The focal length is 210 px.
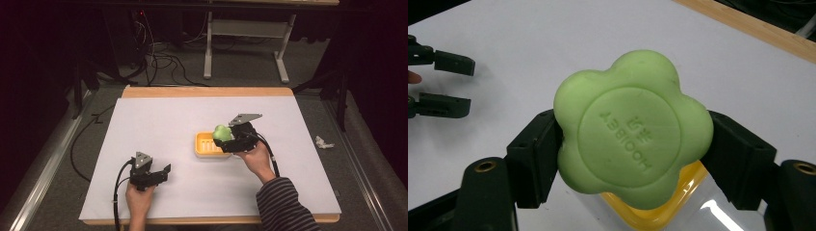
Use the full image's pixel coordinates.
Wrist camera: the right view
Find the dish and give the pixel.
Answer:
(658,212)

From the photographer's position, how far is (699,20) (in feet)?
1.069

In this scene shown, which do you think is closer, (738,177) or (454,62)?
(738,177)

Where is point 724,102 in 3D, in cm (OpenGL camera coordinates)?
(13.1, 1.5, -24.1)

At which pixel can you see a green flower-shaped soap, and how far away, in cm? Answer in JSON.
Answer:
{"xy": [631, 123], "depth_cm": 7.3}

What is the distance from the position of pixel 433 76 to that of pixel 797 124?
0.450 m

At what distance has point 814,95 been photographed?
241 mm

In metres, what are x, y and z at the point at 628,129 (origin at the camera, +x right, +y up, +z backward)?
(0.006, -0.005, -0.073)

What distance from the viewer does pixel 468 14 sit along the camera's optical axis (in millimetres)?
360

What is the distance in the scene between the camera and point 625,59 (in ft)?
0.255

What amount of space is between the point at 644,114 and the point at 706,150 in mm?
32

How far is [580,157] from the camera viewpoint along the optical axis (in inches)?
3.03

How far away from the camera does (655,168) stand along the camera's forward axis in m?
0.075

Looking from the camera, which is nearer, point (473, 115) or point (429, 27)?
point (473, 115)

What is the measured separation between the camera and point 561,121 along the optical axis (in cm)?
7.7

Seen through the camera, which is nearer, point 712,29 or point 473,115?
point 473,115

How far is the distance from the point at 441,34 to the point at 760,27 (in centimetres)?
51.6

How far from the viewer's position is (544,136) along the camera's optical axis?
0.240 ft
